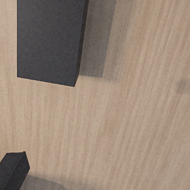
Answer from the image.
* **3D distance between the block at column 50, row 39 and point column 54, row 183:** 23 centimeters
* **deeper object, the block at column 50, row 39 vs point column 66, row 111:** Point column 66, row 111
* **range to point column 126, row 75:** 25 centimeters
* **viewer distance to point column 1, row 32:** 23 centimeters
